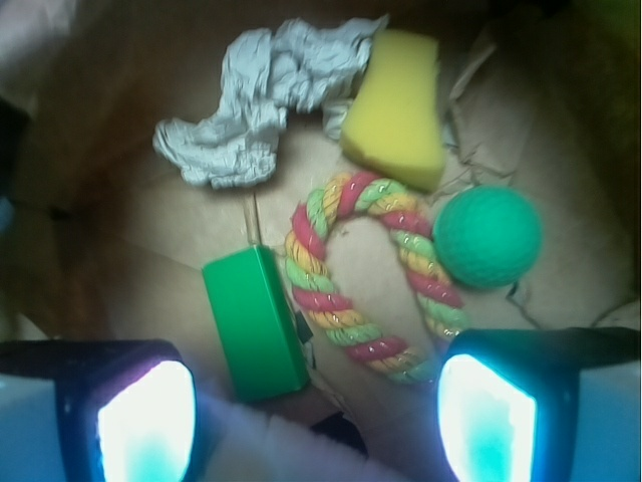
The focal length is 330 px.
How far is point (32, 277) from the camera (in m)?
0.132
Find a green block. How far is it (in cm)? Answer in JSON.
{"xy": [253, 313], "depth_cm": 13.8}
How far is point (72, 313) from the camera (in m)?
0.154
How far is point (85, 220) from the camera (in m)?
0.167
